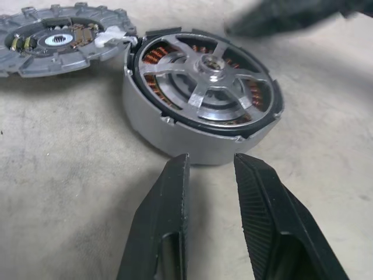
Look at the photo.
<question>How far from the lid at column 61, row 40 is the rotor at column 210, row 79 in centimeters?</question>
<answer>I get 8.6cm.</answer>
<question>Compared to 20cm, is the housing at column 174, row 131 wider? Reply YES or NO.</question>
<answer>NO</answer>
<question>camera to the housing at column 174, row 131 distance pls
(Unit: centimeters)</question>
<answer>10.0cm, roughly.</answer>
